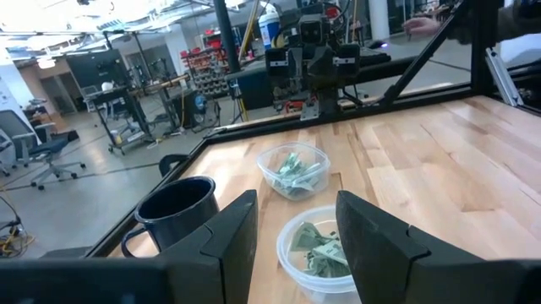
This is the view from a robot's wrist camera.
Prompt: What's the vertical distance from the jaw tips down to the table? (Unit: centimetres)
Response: around 14.6 cm

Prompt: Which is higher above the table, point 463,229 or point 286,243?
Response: point 286,243

